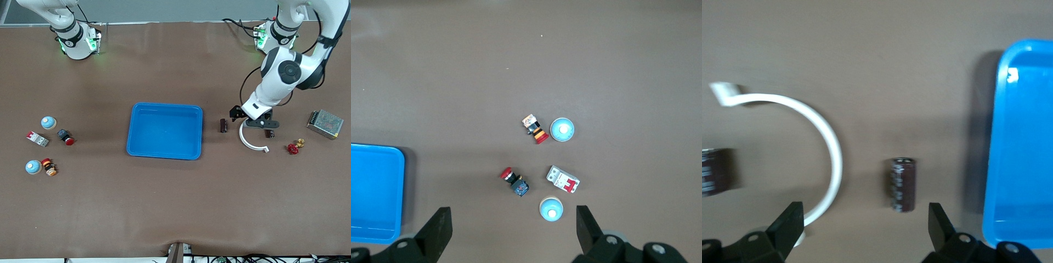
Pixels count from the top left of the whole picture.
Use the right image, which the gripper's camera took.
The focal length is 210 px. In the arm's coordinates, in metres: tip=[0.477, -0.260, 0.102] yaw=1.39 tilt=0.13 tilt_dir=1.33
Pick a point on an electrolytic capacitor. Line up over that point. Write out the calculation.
Electrolytic capacitor: pixel (903, 184)
Going straight down, the gripper lands at: (860, 175)
Gap right in the image ≈ 0.048 m
Gap up in the image ≈ -0.006 m
Image right, in the arm's axes = (cos(yaw), sin(yaw)) = (cos(1.39), sin(1.39)) = (0.180, 0.984)
Image up, in the arm's axes = (-sin(yaw), cos(yaw)) = (-0.984, 0.180)
Move = gap right · image right + gap up · image up = 0.048 · (0.180, 0.984) + (-0.006) · (-0.984, 0.180) = (0.015, 0.046) m
New position = tip + move = (0.477, -0.260) + (0.015, 0.046) = (0.492, -0.214) m
Distance to move = √(0.015² + 0.046²) = 0.048 m
Lined up before moving (within 0.02 m)? 0.048 ≥ 0.02, so no
